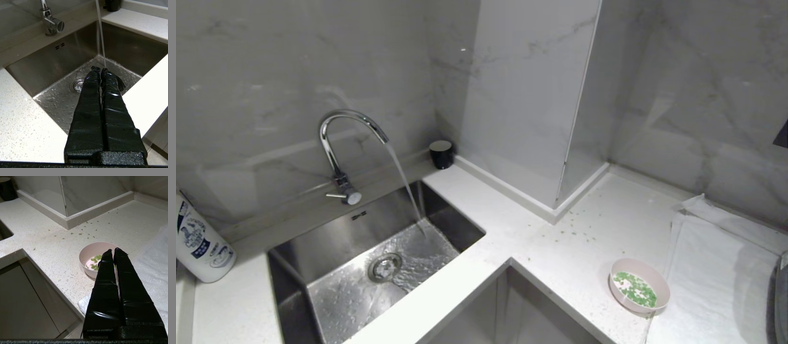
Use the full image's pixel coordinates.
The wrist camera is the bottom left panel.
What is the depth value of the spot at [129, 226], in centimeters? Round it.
The spot at [129, 226] sits about 57 centimeters away.

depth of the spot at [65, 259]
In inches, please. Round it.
The depth is 19 inches.

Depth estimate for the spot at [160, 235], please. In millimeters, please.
495 millimeters from the camera.

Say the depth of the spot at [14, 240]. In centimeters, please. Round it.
Estimated at 58 centimeters.

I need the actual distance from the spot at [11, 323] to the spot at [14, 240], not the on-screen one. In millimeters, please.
I get 378 millimeters.

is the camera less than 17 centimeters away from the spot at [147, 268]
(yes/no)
No

